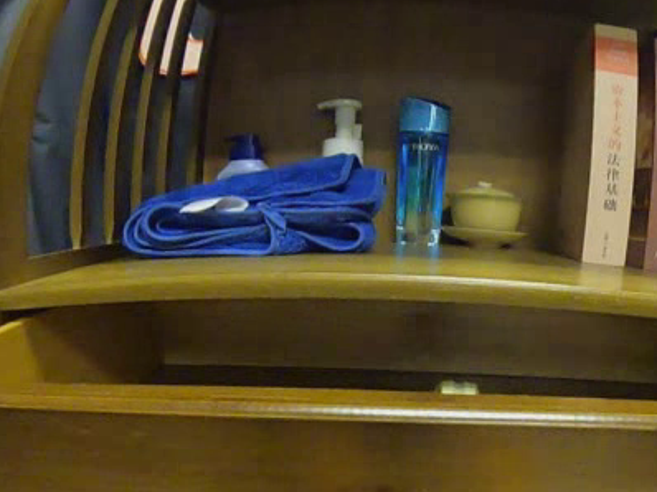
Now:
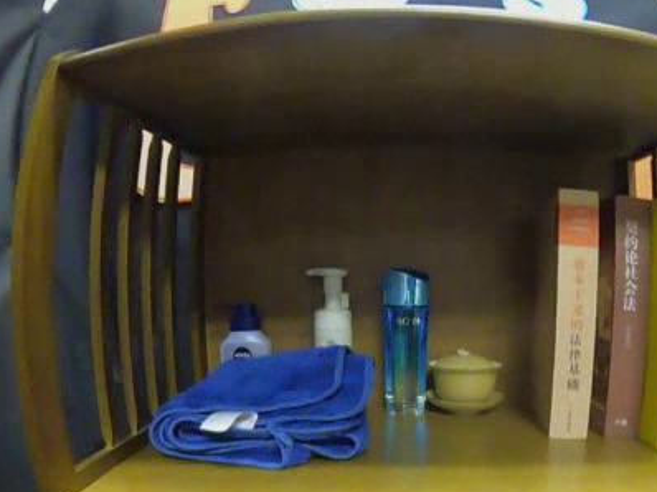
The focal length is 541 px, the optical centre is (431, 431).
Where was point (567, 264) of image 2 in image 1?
[604, 89]
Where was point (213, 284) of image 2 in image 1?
[216, 127]
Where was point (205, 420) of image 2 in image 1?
[186, 205]
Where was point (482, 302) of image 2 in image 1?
[508, 147]
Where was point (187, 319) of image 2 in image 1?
[184, 156]
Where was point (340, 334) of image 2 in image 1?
[350, 154]
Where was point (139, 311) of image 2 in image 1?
[134, 123]
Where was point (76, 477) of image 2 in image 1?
[31, 266]
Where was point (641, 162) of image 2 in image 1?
out of view
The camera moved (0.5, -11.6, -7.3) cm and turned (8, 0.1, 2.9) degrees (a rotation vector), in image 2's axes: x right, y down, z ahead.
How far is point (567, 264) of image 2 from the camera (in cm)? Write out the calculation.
Same point in image 1: (604, 89)
Lens distortion: too large to triangulate
Depth by eye ~ 48.3 cm
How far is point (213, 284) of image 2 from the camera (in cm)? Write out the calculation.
Same point in image 1: (216, 127)
Lens distortion: too large to triangulate
Depth by eye ~ 62.7 cm
